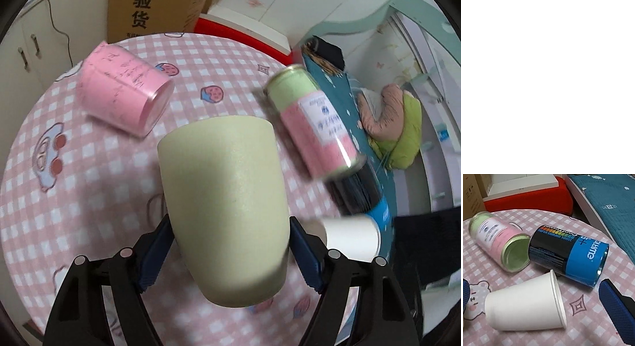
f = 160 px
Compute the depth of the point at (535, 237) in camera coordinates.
Looks like 23 centimetres.
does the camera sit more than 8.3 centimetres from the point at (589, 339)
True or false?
true
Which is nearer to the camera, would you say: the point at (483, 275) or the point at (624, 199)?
The point at (483, 275) is nearer the lens.
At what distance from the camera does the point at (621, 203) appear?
Roughly 87 centimetres.
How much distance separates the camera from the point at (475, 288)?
Estimated at 25 centimetres.
